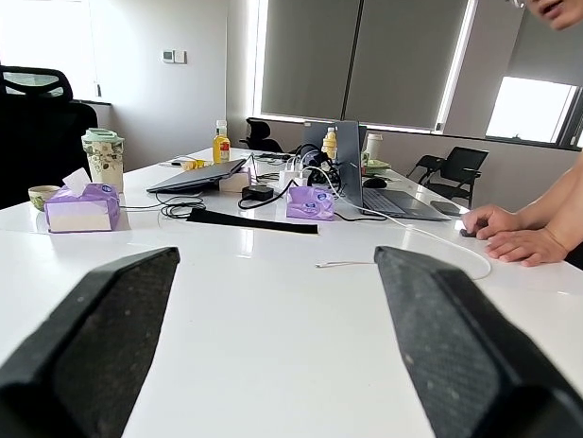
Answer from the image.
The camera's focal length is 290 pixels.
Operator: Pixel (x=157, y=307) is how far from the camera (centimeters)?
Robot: 8.4 centimeters
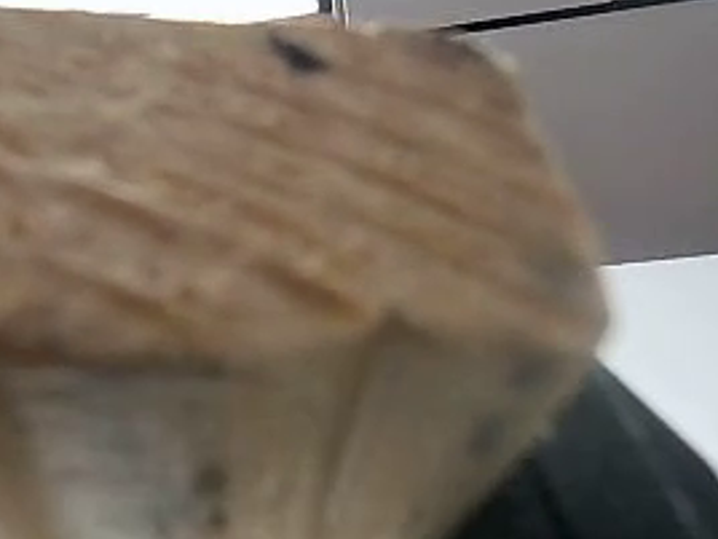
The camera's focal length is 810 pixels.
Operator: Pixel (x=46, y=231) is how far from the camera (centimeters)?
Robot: 4.8 centimeters
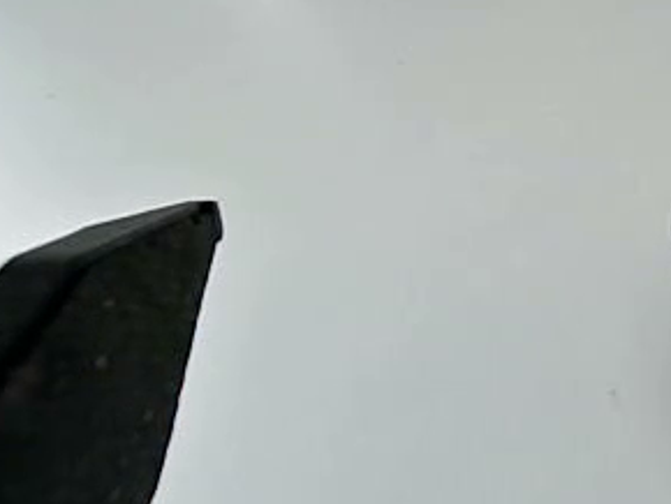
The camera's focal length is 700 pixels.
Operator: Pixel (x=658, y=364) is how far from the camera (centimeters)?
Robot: 10.5 centimeters
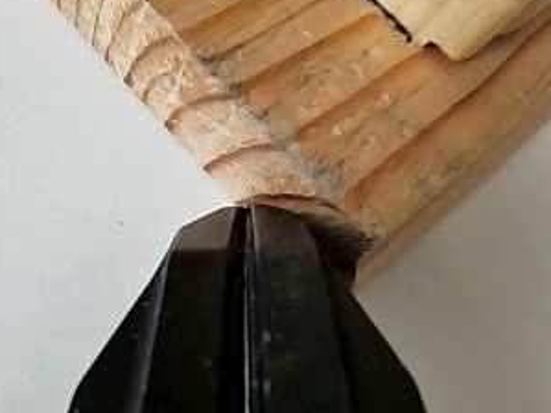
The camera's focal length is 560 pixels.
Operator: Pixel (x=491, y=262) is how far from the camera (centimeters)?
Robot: 12.2 centimeters
